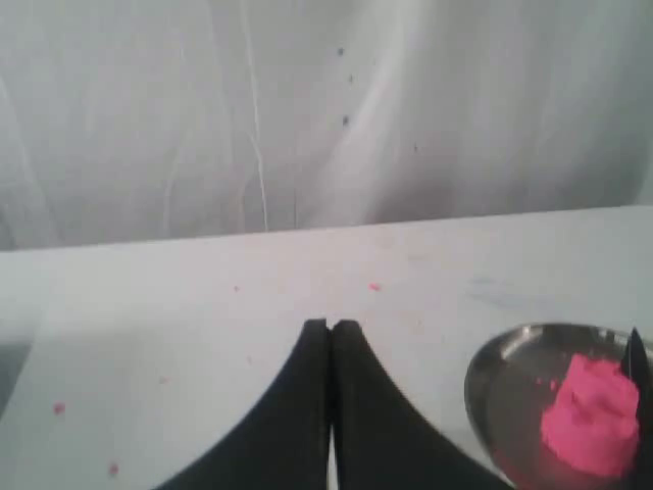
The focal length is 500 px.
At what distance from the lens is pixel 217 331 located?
1.824 ft

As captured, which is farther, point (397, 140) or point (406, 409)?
point (397, 140)

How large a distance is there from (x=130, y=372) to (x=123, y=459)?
0.331ft

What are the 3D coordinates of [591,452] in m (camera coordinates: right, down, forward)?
(0.210, 0.182, 0.402)

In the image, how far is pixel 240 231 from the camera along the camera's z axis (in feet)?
2.74

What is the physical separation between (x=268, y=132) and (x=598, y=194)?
592 millimetres

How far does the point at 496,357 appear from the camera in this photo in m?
0.51

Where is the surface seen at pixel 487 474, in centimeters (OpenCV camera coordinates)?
(2.0, 3.1, 6.2)

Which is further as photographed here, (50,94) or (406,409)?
(50,94)

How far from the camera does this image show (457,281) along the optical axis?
0.65 m

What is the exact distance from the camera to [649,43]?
76.3 cm

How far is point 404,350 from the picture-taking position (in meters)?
0.53

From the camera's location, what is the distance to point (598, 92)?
79.5 centimetres

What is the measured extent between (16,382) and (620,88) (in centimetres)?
89.7

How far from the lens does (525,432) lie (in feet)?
1.45

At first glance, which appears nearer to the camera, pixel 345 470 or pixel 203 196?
pixel 345 470

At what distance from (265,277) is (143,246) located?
197mm

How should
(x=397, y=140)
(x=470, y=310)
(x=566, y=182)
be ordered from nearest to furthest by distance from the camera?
(x=470, y=310), (x=397, y=140), (x=566, y=182)

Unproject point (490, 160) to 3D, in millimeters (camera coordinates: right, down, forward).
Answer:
(272, -102, 832)

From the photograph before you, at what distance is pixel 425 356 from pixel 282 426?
477 mm

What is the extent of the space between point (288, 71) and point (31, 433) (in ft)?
1.71

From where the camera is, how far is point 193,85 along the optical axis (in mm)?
707

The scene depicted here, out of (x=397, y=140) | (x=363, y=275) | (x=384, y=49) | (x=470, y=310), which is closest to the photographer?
(x=470, y=310)
